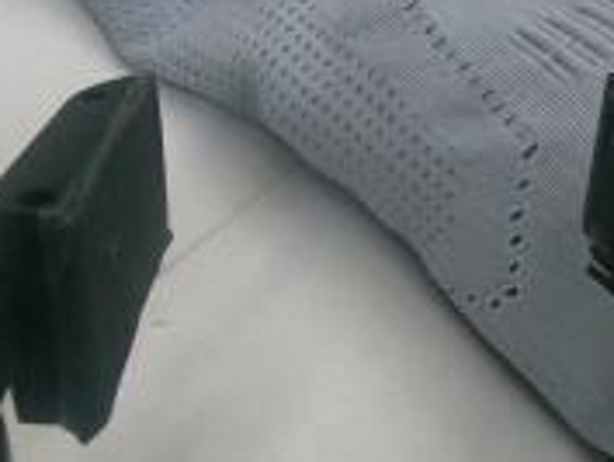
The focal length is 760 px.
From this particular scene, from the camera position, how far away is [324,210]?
0.627 feet

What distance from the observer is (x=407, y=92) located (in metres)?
0.167

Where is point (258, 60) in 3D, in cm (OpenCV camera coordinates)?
(-1.1, -4.0, 17.7)

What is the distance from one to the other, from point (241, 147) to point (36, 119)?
0.049 metres

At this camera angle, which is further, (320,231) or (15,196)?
(320,231)

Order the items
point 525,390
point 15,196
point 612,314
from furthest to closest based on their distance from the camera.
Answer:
point 525,390
point 612,314
point 15,196

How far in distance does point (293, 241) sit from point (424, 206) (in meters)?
0.033

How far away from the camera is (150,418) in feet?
0.504

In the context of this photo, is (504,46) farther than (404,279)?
No

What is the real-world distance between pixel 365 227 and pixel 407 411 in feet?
0.155

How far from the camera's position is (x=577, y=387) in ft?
0.566

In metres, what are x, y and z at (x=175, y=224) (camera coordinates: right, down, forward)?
(-0.030, -0.002, 0.175)

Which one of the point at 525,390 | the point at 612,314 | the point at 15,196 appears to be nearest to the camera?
the point at 15,196

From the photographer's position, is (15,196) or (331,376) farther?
(331,376)

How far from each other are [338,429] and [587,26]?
0.339ft

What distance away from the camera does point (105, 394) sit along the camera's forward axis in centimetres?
9.0

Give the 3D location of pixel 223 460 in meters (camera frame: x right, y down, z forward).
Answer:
(-0.017, 0.046, 0.154)

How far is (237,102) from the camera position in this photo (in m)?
0.188

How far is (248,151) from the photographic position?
0.629 ft

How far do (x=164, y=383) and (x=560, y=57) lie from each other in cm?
10.9

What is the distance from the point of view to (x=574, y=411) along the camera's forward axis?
0.176 m

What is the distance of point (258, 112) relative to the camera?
185 mm
